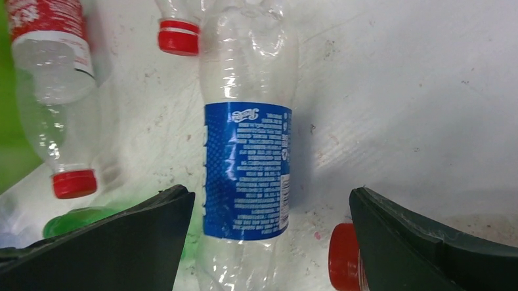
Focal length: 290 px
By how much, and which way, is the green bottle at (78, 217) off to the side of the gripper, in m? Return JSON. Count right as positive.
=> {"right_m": -0.154}
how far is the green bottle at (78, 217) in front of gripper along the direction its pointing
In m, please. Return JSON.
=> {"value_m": 0.025}
